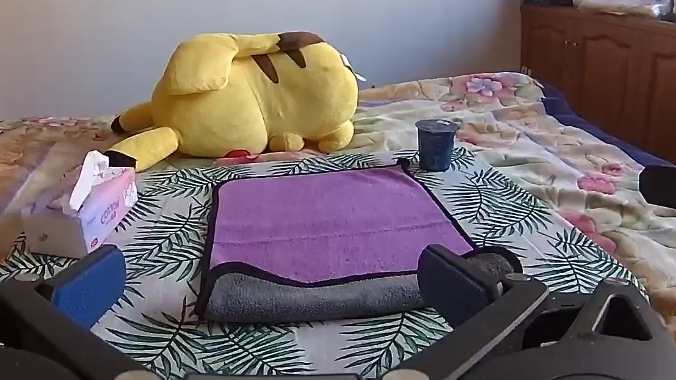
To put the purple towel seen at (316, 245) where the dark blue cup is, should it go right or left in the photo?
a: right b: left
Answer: a
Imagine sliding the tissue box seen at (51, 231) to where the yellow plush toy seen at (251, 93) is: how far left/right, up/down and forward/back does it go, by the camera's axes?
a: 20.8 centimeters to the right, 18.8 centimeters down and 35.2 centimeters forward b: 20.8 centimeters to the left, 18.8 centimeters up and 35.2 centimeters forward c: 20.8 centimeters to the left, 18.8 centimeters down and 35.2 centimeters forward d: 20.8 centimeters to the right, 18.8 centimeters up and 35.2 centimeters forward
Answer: d
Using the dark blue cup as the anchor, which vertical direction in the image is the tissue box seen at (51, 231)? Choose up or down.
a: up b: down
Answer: b
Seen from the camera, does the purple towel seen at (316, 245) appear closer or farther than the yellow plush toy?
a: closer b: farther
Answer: a
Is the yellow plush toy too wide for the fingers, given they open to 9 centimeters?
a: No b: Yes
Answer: b
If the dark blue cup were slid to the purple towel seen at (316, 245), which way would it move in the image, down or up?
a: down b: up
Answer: a
